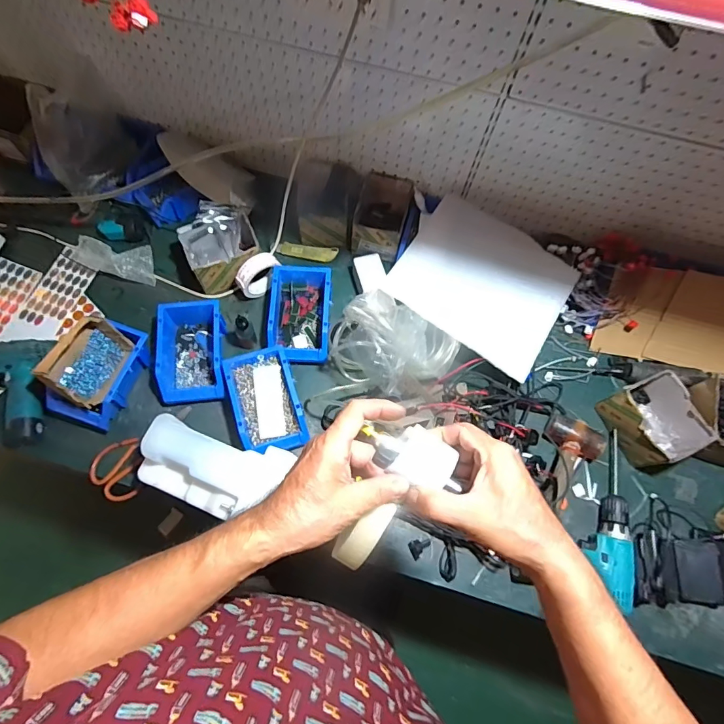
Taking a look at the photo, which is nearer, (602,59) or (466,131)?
(602,59)

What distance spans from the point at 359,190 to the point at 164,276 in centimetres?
45.8

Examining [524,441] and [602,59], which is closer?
[602,59]

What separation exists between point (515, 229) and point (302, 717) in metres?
0.905

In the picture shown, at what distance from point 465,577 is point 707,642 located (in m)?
0.420

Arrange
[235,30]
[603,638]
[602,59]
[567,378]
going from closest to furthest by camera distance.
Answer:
[603,638] < [602,59] < [235,30] < [567,378]

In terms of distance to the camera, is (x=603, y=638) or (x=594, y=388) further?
(x=594, y=388)

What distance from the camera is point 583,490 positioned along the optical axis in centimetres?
78.9

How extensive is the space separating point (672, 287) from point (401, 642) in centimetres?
131.7

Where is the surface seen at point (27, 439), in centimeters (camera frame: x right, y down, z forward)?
(-58.2, 13.5, 71.4)

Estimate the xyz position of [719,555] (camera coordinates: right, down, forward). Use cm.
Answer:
(61.8, 33.7, 75.3)

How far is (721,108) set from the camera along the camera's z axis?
0.641 meters

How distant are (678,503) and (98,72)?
1428mm

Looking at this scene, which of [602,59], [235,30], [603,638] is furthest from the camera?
[235,30]

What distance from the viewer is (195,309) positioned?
0.854m

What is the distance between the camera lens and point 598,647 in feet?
1.005

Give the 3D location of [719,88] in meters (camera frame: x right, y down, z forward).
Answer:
(0.499, -0.383, 0.620)

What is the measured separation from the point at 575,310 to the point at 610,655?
729 mm

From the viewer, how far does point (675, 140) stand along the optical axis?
2.287 feet

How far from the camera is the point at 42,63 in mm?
906

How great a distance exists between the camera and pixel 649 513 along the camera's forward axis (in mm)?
775

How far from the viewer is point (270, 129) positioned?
2.908 feet

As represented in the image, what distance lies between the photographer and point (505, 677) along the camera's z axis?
1.295 m
